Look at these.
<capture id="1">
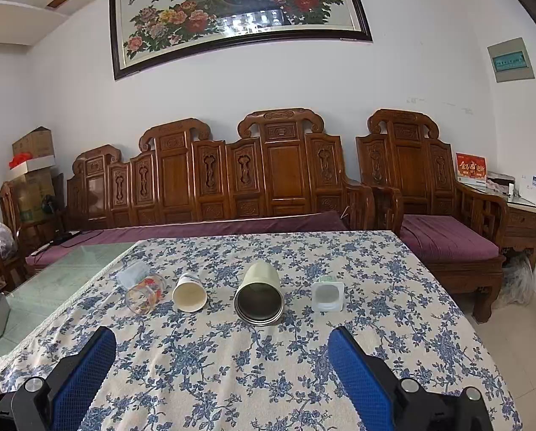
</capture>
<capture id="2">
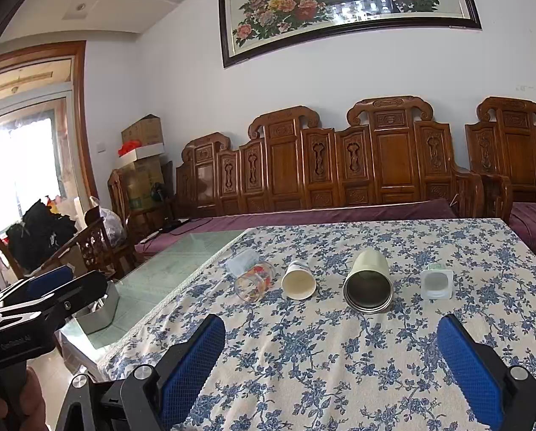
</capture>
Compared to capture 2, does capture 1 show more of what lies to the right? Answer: yes
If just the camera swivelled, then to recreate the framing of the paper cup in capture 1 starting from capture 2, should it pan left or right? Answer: right
